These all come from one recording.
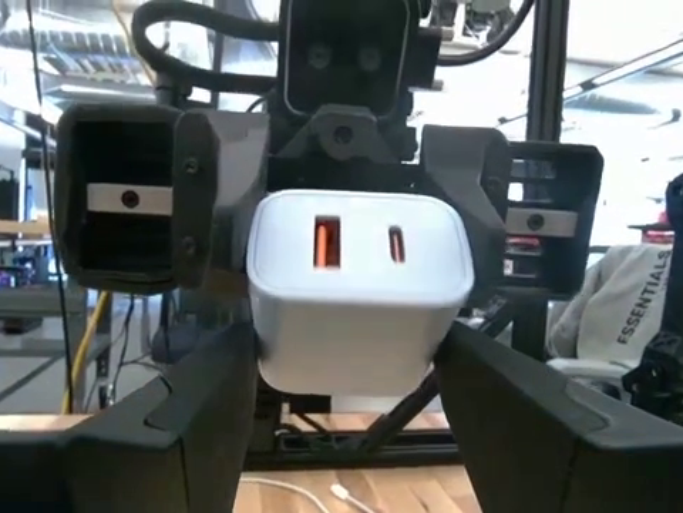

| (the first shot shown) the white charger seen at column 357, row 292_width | 3.9 cm |
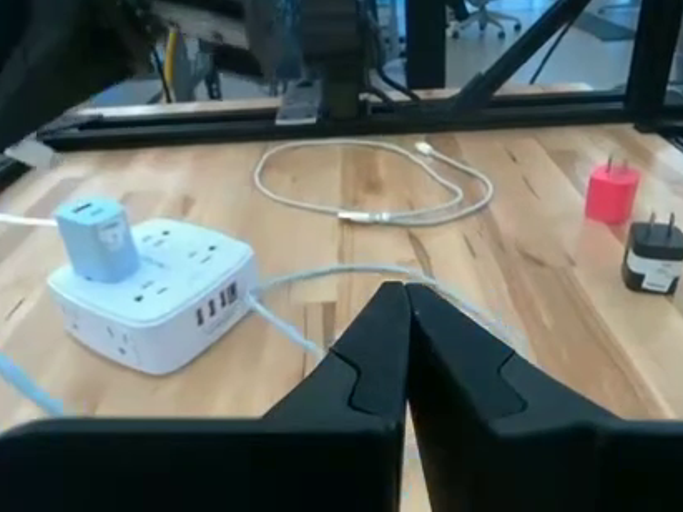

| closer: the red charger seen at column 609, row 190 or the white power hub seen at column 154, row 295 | The white power hub |
